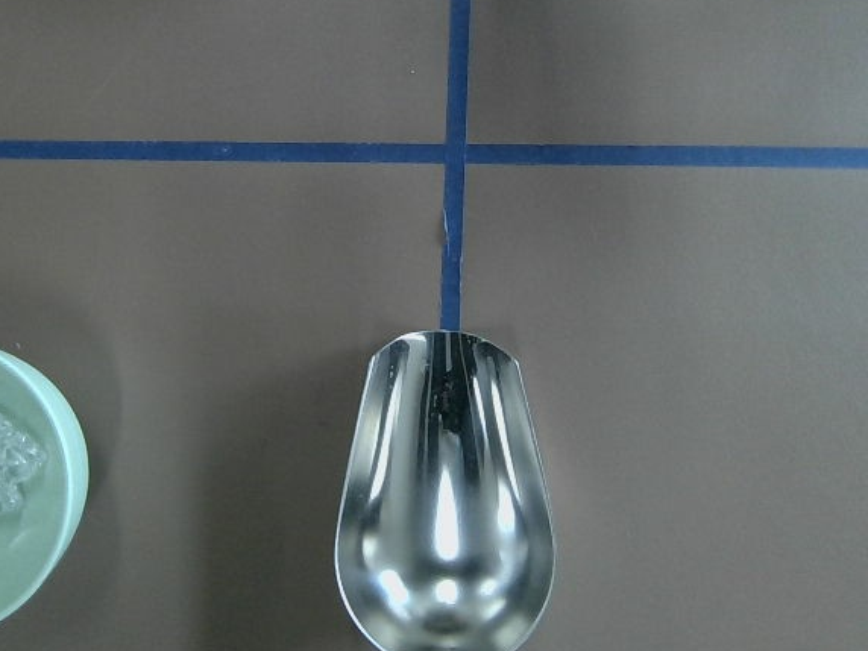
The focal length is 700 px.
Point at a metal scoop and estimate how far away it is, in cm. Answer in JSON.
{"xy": [445, 542], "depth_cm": 32.5}
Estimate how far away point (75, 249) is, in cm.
37.1
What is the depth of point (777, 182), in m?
0.342
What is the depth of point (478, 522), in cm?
32.6
